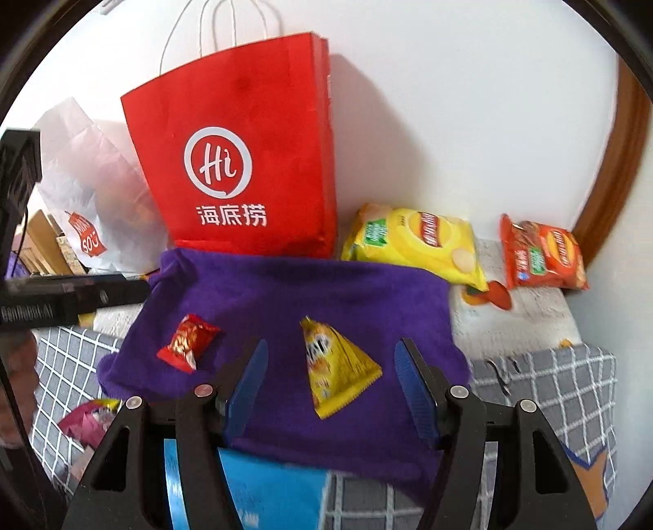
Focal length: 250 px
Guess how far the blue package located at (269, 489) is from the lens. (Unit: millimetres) 112 millimetres
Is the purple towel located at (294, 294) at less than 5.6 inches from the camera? no
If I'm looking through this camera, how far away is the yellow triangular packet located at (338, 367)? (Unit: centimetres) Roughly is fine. 19 centimetres
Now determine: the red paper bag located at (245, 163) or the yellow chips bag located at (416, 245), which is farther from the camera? the yellow chips bag
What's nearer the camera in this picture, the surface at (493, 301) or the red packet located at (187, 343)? the red packet located at (187, 343)
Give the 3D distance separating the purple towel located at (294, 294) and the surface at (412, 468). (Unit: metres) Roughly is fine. 0.22 metres
